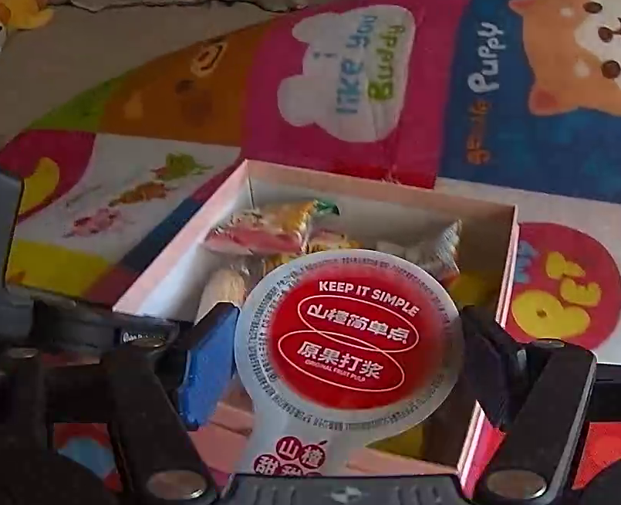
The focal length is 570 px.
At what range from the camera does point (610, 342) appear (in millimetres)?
338

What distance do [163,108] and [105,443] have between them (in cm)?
38.5

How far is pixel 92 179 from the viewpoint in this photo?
0.599 meters

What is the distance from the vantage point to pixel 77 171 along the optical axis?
0.621 m

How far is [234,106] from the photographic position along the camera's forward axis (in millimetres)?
553

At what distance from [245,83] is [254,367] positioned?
46.3 centimetres

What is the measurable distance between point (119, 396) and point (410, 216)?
0.321 m

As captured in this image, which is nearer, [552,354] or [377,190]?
[552,354]

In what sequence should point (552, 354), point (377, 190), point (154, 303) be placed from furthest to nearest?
point (377, 190), point (154, 303), point (552, 354)

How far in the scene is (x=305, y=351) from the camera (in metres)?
0.126

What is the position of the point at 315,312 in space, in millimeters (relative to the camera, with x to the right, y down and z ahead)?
(1, 14, 130)

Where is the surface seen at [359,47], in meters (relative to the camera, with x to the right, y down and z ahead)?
(0.043, -0.185, 0.496)

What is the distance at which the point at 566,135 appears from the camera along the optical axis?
0.422 metres

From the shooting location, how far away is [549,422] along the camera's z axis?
0.071m

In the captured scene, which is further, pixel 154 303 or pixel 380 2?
pixel 380 2

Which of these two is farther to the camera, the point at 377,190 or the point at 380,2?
the point at 380,2

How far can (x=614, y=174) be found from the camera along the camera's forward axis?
0.411 metres

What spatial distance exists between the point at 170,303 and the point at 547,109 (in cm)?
32.2

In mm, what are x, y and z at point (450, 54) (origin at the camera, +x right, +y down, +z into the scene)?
(119, -167, 457)

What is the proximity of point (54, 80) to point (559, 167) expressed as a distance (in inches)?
36.66

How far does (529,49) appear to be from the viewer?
0.427 m

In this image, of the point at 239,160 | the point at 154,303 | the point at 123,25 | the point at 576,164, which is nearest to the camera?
the point at 154,303

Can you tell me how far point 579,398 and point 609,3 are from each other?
45.8 centimetres
